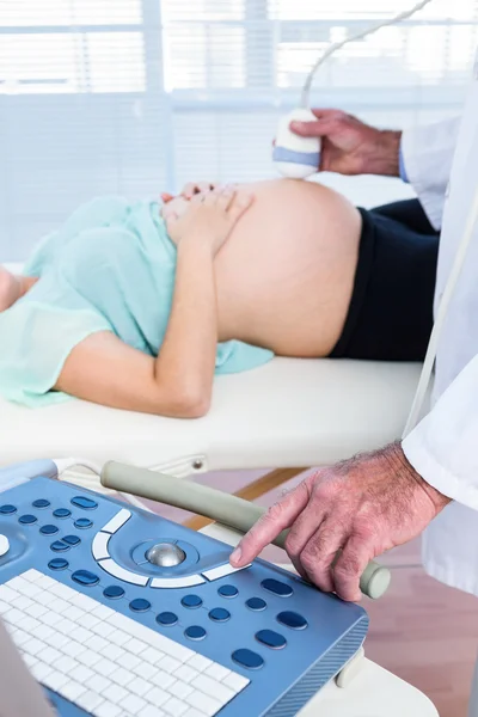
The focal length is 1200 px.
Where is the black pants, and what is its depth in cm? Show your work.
Position in the image: (392, 286)
Edges: (379, 360), (406, 200)
Apparent span = sqrt((406 - 379)**2 + (360 - 200)**2) = 162 px
Physical span ~ 23.4 cm
Distance from the camera = focal length * physical span / apparent span = 1200 * 23.4 / 162 = 173.3 cm
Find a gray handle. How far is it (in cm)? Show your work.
Position in the image: (213, 509)
Edges: (105, 464), (387, 581)
Apparent span = sqrt((387 - 105)**2 + (581 - 464)**2) = 305 px
Physical span ~ 29.9 cm
Distance from the camera = focal length * physical span / apparent span = 1200 * 29.9 / 305 = 117.6 cm
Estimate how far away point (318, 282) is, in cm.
173.0
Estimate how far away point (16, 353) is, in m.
1.601
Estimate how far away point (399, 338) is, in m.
1.707
